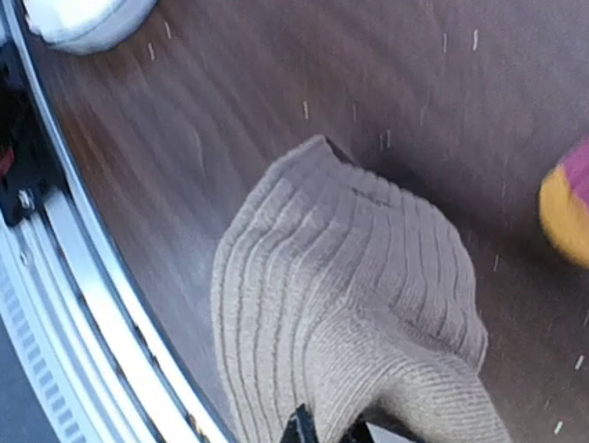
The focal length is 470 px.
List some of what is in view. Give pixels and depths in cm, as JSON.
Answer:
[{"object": "tan sock", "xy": [357, 306], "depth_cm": 10.8}]

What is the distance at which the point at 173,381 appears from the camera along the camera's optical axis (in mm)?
296

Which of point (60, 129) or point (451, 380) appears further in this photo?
point (60, 129)

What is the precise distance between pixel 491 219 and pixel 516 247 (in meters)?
0.023

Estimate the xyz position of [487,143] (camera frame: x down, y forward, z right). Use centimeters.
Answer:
(-4.8, 27.3, 12.0)

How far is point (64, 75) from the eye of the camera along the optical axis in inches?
14.47

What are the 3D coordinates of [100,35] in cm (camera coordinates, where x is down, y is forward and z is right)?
(-14.8, 33.9, -16.0)

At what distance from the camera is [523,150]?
267 mm

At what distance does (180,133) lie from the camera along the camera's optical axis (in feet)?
1.069

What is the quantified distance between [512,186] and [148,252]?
0.798 feet

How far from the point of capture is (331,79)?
12.01 inches

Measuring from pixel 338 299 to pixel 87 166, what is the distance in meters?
0.296

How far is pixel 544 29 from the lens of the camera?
0.275 meters

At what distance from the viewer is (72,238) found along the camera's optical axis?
1.094 feet

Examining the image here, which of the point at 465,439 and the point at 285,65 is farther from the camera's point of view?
the point at 285,65

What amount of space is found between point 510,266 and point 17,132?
0.391 metres

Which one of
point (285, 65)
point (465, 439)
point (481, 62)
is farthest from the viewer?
point (285, 65)

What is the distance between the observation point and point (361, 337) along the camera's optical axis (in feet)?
0.337
